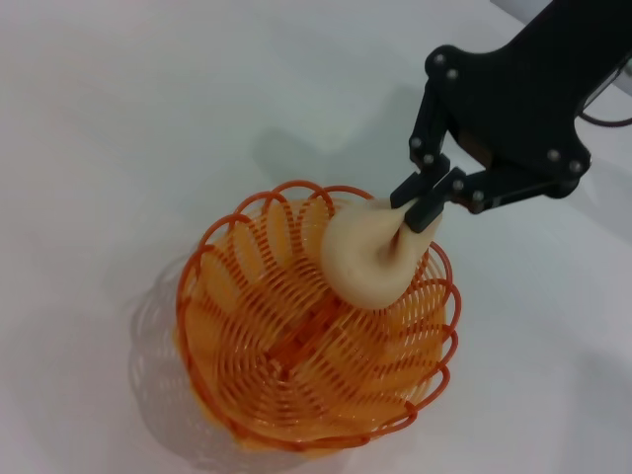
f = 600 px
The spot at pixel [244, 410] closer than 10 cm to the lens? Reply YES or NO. NO
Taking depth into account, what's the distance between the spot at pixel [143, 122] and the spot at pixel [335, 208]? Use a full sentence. The distance from the spot at pixel [143, 122] to the spot at pixel [335, 208] is 13.9 cm.
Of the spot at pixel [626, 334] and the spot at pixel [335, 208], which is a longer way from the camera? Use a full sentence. Comparing how far the spot at pixel [626, 334] and the spot at pixel [335, 208] are from the camera, the farther is the spot at pixel [626, 334].
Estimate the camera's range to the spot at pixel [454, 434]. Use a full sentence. The distance between the lens and the spot at pixel [454, 434] is 33.5 cm.
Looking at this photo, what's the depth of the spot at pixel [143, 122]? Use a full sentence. The distance between the lens and the spot at pixel [143, 122] is 39.0 cm.
